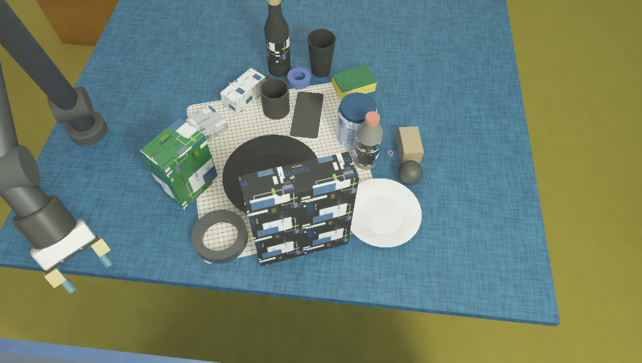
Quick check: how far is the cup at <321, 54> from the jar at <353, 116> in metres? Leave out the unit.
0.233
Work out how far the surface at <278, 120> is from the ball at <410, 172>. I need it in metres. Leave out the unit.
0.356
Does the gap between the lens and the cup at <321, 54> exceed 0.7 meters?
Yep.
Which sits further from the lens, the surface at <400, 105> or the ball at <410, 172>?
surface at <400, 105>
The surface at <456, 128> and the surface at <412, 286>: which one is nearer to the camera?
surface at <412, 286>
